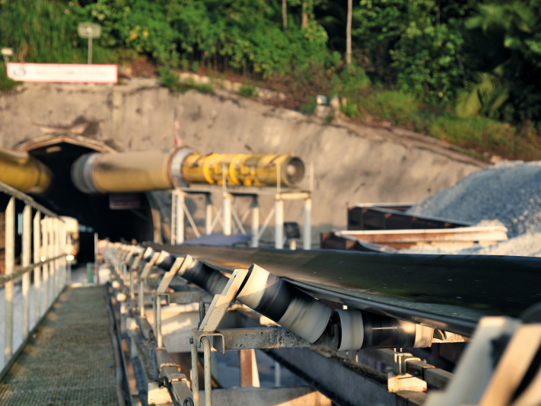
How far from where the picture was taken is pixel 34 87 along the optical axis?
30.6m

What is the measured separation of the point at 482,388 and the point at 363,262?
315cm

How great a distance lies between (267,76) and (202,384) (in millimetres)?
28543

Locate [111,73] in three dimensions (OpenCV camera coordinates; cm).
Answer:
(-855, -695, 3096)

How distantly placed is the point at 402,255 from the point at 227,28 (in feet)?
114

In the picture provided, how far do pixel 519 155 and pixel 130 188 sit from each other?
62.6 ft

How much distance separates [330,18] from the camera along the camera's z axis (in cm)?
4050

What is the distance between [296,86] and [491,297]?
105 feet

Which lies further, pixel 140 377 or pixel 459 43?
pixel 459 43

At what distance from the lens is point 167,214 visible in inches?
1145

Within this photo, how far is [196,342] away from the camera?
3.04 m

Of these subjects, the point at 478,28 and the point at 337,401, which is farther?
the point at 478,28

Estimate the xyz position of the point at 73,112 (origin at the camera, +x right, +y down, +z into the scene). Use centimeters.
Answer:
(-1055, -485, 3088)

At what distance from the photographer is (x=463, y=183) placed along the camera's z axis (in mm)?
18485

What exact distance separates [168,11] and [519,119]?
2215 cm

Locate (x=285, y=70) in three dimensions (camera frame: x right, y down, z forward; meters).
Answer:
(0.94, -8.17, 35.40)

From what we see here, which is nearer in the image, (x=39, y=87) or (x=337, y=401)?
(x=337, y=401)

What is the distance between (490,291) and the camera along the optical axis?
2616 mm

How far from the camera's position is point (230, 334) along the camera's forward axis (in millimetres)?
3035

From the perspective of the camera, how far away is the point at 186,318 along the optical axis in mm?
9264

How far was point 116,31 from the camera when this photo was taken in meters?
35.1

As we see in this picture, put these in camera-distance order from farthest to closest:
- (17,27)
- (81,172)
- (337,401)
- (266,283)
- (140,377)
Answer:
1. (17,27)
2. (81,172)
3. (140,377)
4. (337,401)
5. (266,283)

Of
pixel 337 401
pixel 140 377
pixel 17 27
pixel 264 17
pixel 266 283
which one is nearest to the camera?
pixel 266 283
